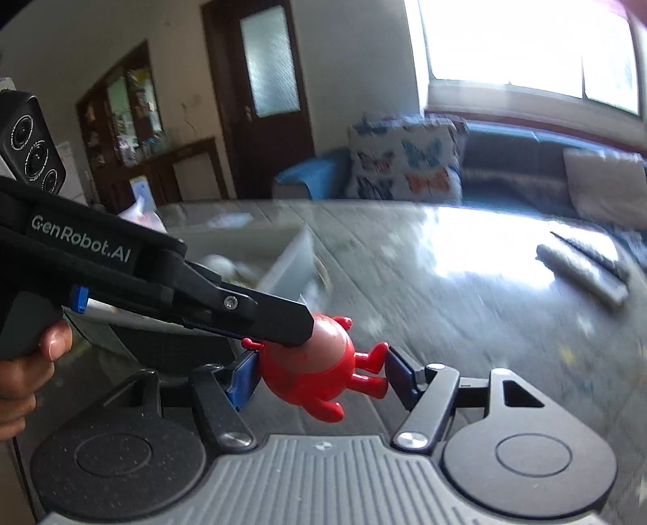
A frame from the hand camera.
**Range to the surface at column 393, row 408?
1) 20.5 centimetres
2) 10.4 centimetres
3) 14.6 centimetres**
1

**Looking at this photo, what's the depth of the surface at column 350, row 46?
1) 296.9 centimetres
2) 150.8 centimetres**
2

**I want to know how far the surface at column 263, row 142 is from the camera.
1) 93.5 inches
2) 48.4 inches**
1

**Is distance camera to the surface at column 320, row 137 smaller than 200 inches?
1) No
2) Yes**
2

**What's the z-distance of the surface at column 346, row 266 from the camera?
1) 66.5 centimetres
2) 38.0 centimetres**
2

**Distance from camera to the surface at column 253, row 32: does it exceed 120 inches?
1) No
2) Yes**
1

